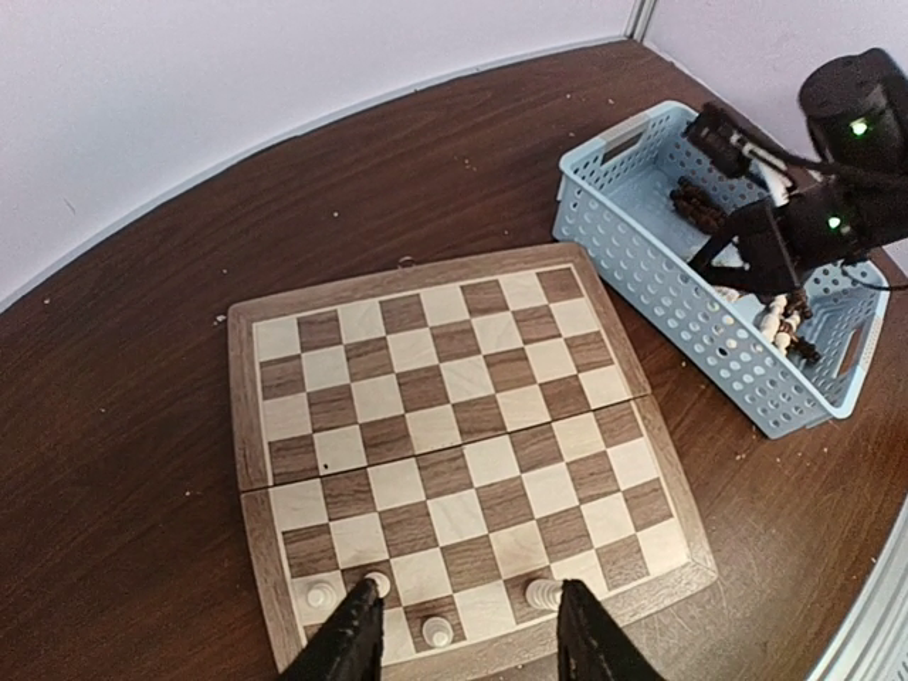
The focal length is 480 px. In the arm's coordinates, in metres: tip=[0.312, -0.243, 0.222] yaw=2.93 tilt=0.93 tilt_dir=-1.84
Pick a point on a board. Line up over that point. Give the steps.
Board: pixel (454, 426)
Going straight down, the gripper lands at: (445, 598)
Gap right in the image: about 0.003 m
Gap up in the image: about 0.108 m
Image right, in the arm's axes = (cos(yaw), sin(yaw)) = (cos(2.93), sin(2.93)) = (-0.978, 0.210)
Image up, in the arm's axes = (-sin(yaw), cos(yaw)) = (-0.210, -0.978)
Move = gap right * image right + gap up * image up = 0.003 * (-0.978, 0.210) + 0.108 * (-0.210, -0.978) = (-0.026, -0.105) m
Goal = tip + move = (0.312, -0.243) + (-0.026, -0.105) = (0.286, -0.348) m
Length of the move = sqrt((-0.026)^2 + (-0.105)^2) = 0.108 m
Lined up before moving (within 0.02 m)? 0.108 >= 0.02, so no
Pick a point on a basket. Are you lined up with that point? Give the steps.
Basket: pixel (639, 270)
Going straight down, the gripper lands at: (445, 598)
Gap right in the image: about 0.144 m
Gap up in the image: about 0.230 m
Image right, in the arm's axes = (cos(yaw), sin(yaw)) = (cos(2.93), sin(2.93)) = (-0.978, 0.210)
Image up, in the arm's axes = (-sin(yaw), cos(yaw)) = (-0.210, -0.978)
Move = gap right * image right + gap up * image up = 0.144 * (-0.978, 0.210) + 0.230 * (-0.210, -0.978) = (-0.189, -0.195) m
Goal = tip + move = (0.312, -0.243) + (-0.189, -0.195) = (0.123, -0.438) m
Length of the move = sqrt((-0.189)^2 + (-0.195)^2) = 0.272 m
Lined up (within 0.02 m)? 0.272 >= 0.02, so no
